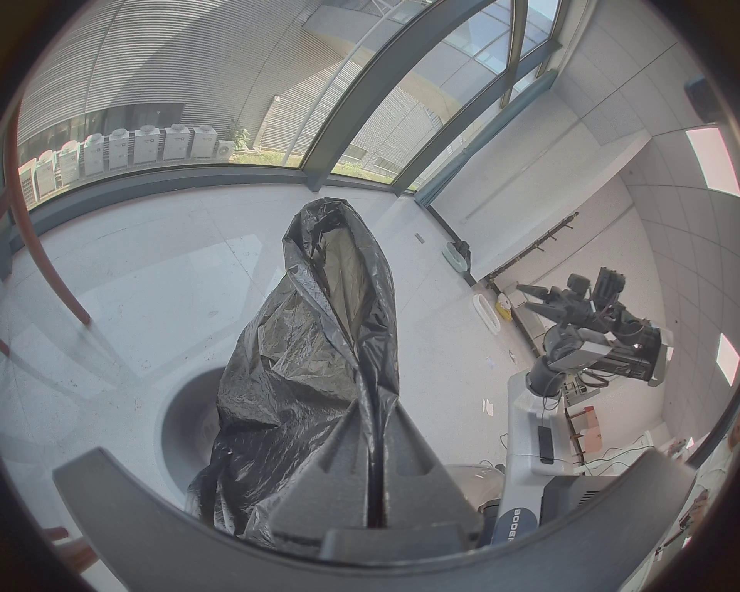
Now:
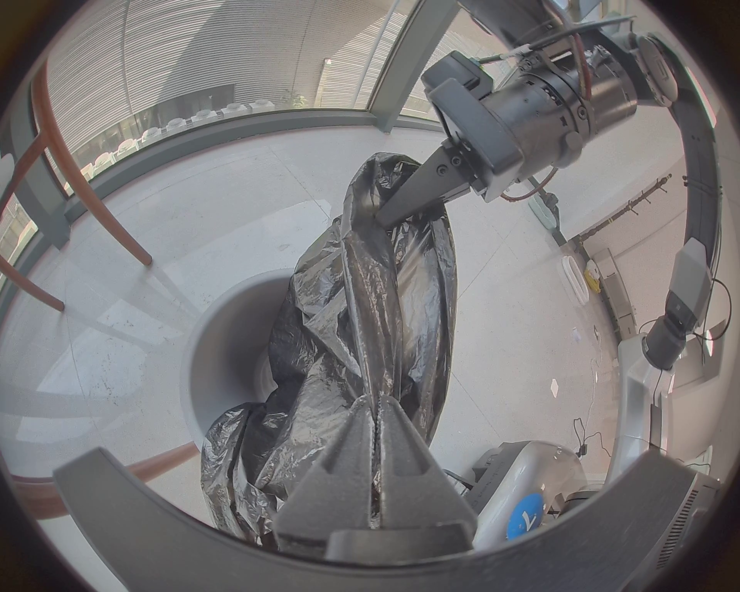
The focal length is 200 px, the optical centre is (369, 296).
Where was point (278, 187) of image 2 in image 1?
[208, 250]
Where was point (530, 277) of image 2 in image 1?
[441, 320]
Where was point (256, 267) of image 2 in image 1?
[187, 333]
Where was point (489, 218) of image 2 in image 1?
[403, 272]
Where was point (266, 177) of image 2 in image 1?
[197, 237]
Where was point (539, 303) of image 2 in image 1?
[450, 342]
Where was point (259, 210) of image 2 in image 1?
[190, 274]
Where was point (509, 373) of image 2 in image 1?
[425, 409]
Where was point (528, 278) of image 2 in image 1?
[439, 321]
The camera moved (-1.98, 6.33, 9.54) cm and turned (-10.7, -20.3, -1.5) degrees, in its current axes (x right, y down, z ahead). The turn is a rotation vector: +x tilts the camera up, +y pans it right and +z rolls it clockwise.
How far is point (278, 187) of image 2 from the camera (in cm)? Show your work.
In image 1: (208, 250)
Lens distortion: too large to triangulate
Estimated depth ≈ 52.3 cm
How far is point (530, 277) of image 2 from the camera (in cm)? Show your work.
In image 1: (441, 320)
Lens distortion: too large to triangulate
Estimated depth ≈ 88.4 cm
